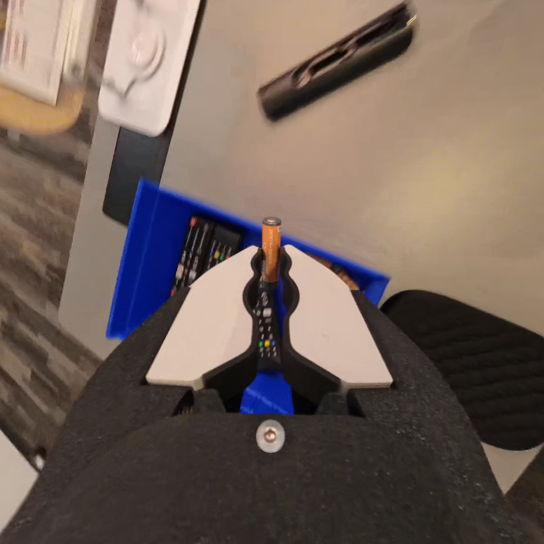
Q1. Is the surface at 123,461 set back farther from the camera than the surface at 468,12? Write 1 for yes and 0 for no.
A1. 0

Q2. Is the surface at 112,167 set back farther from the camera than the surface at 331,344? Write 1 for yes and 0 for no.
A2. 1

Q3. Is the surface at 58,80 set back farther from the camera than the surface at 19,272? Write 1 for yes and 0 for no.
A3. 0

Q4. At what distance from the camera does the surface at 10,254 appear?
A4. Measured from the camera, the surface at 10,254 is 195.6 cm away.

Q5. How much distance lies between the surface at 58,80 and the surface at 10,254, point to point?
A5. From the surface at 58,80 to the surface at 10,254 it is 252.2 cm.

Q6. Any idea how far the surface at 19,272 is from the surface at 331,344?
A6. Measured point to point, the surface at 19,272 and the surface at 331,344 are 272.6 cm apart.

